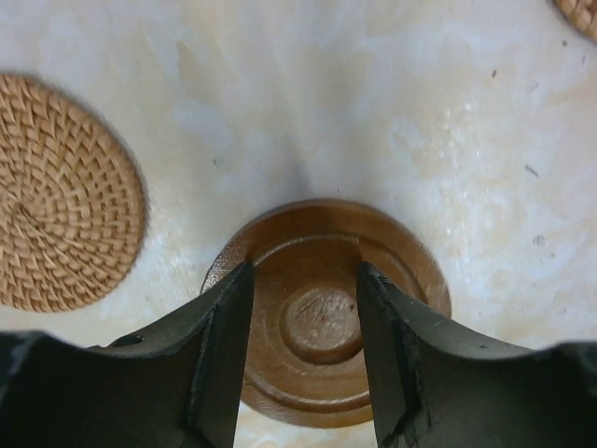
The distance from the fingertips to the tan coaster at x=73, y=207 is 0.100m.
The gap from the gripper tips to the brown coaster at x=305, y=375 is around 0.053m.
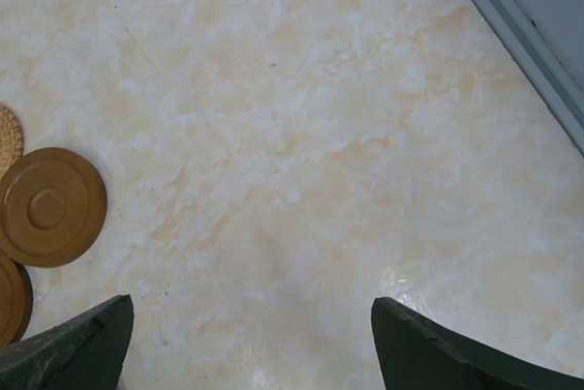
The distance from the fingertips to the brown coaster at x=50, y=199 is 0.292m.
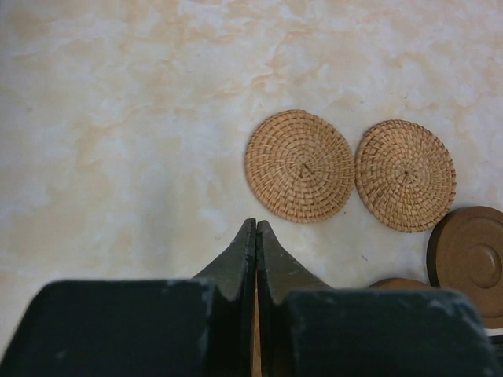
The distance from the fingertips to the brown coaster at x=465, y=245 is 0.235m.
